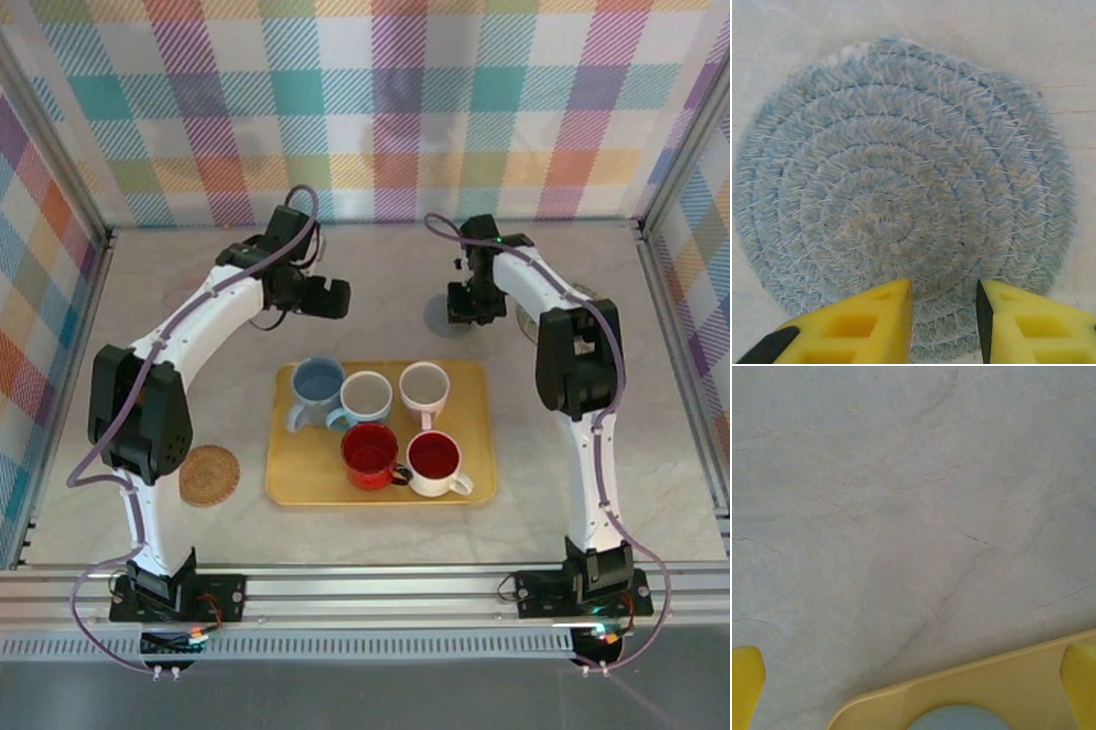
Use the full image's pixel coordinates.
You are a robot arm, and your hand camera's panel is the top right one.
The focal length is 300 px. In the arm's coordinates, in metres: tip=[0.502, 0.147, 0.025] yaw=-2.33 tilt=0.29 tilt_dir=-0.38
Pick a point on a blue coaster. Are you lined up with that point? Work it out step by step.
Blue coaster: at (902, 189)
Where the gripper would land: (945, 293)
Error right in the image: about -0.013 m
Error up in the image: about 0.034 m
Image right, in the arm's axes = (cos(yaw), sin(yaw)) = (cos(-2.33), sin(-2.33)) = (-0.688, -0.725)
Image up, in the arm's axes = (-sin(yaw), cos(yaw)) = (0.725, -0.688)
Move = error right * image right + error up * image up = -0.013 * (-0.688, -0.725) + 0.034 * (0.725, -0.688) = (0.034, -0.014) m
Goal = tip + move = (0.502, 0.147) + (0.034, -0.014) = (0.536, 0.133) m
Distance to move = sqrt(0.034^2 + (-0.014)^2) = 0.037 m
Lined up (within 0.02 m)? 0.037 >= 0.02, so no
